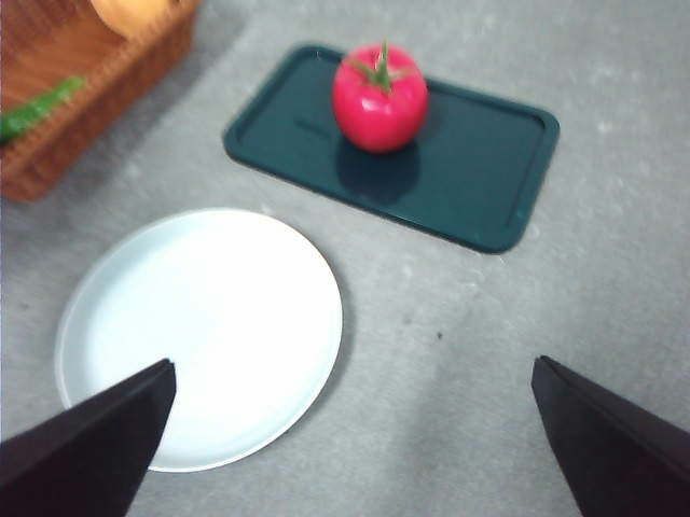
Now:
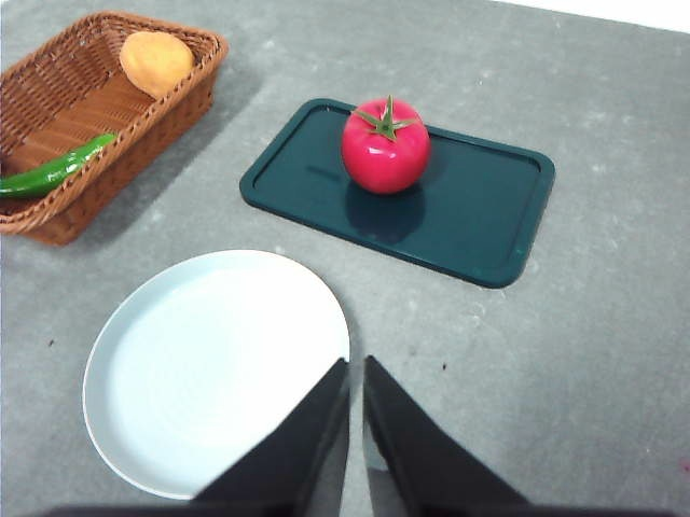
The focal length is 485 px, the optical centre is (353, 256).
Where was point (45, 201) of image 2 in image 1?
[12, 154]
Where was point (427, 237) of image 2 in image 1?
[424, 199]
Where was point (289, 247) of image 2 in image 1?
[276, 207]
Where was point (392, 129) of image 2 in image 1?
[388, 82]
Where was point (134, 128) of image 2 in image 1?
[105, 72]
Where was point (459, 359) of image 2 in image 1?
[456, 328]
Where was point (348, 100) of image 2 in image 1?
[340, 47]
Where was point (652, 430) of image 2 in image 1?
[651, 402]
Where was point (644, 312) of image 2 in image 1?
[646, 281]
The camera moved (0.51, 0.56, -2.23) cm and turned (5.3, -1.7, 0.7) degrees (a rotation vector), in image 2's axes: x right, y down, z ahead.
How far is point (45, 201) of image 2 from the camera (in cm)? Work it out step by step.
Match in image 1: (12, 154)
Lens distortion: small
Corrected for the turn = (12, 154) rotated by (-5.3, 1.7, -0.7) degrees = (37, 206)
Disparity in x = 37 - 45 = -8 px, too small to triangulate
Estimated depth ≈ 37.8 cm
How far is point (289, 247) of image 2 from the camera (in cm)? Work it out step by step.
Match in image 1: (276, 207)
Lens distortion: small
Corrected for the turn = (276, 207) rotated by (-5.3, 1.7, -0.7) degrees = (291, 253)
Disparity in y = 253 - 247 = 6 px, too small to triangulate
Estimated depth ≈ 42.4 cm
